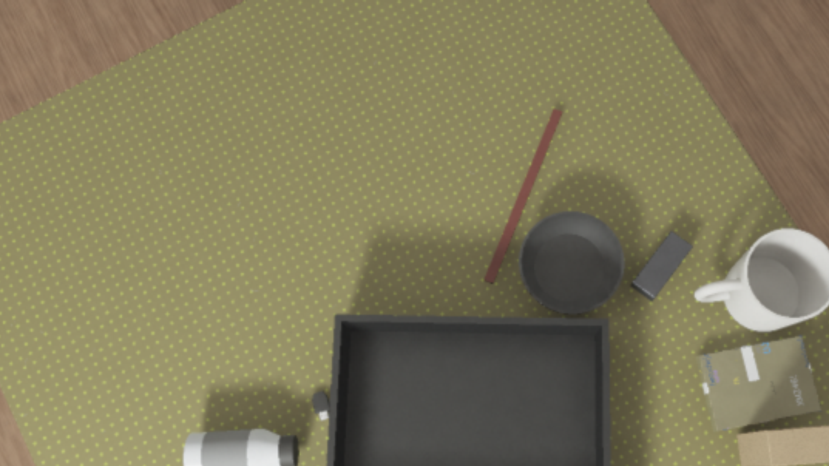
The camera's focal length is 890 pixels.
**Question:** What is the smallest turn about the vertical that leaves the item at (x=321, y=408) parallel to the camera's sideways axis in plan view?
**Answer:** 75°

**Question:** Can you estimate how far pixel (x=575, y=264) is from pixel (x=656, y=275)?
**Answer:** 7.9cm

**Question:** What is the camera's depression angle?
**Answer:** 74°

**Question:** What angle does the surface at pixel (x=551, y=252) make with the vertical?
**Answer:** 90°

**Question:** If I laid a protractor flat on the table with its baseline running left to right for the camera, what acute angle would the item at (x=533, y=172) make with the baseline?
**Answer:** 67°

